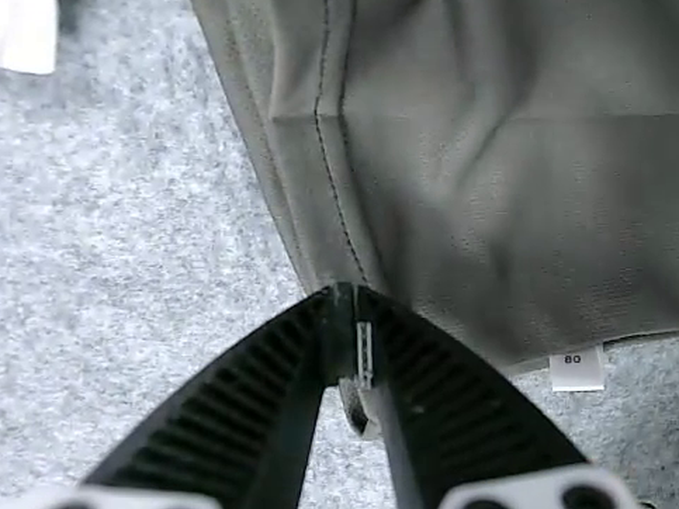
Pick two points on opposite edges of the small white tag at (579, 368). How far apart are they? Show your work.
Actual span ≈ 1.6 cm
Edges: (548, 368), (602, 368)
Span in pixels = 602 - 548 = 54 px
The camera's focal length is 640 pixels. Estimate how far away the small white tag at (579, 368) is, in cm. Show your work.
Depth = focal length · actual span / span in pixels = 640 · 1.6 / 54 = 19.0 cm
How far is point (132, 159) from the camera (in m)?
0.171
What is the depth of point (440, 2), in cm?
14.6
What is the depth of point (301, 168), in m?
0.161
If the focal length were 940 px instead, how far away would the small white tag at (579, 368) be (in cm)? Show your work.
Depth = focal length · actual span / span in pixels = 940 · 1.6 / 54 = 27.9 cm
